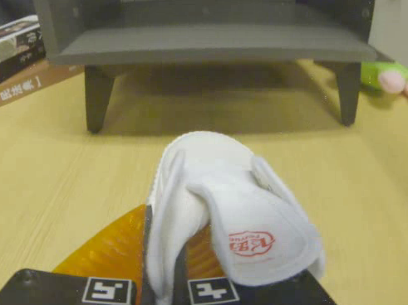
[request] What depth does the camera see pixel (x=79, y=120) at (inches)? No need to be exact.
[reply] 9 in
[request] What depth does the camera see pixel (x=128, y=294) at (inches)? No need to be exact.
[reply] 3 in
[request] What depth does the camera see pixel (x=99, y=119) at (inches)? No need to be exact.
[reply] 8 in
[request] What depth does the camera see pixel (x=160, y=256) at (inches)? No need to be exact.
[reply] 5 in
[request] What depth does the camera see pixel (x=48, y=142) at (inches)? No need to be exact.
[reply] 8 in
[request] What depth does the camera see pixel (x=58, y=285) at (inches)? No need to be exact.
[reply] 3 in
